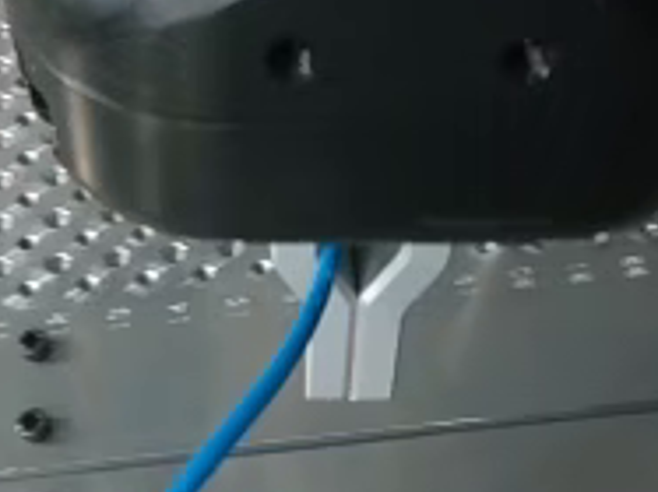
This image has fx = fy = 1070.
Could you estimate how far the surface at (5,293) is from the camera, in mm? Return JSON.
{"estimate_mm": 355}
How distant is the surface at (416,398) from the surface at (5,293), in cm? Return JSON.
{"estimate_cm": 14.2}
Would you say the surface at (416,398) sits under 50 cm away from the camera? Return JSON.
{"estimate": true}
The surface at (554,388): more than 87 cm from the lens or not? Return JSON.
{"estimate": false}
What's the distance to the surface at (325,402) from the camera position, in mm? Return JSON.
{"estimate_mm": 339}
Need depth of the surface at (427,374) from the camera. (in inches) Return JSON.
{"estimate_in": 13.7}
